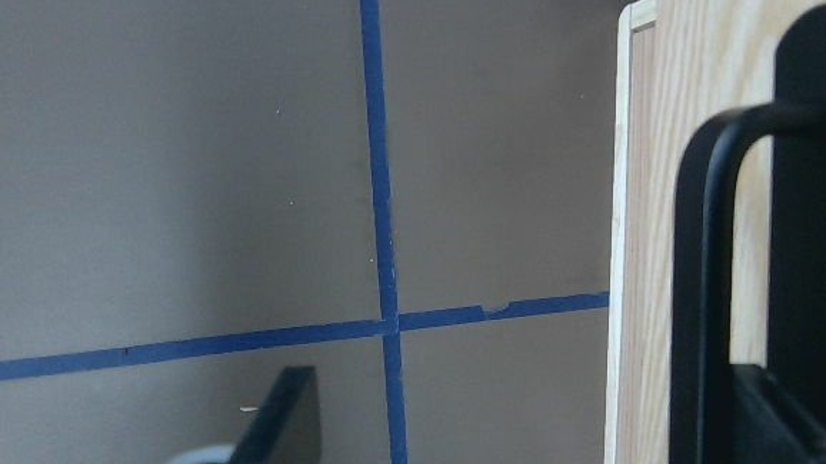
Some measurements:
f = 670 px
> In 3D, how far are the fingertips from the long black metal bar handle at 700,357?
4.5 centimetres, roughly.
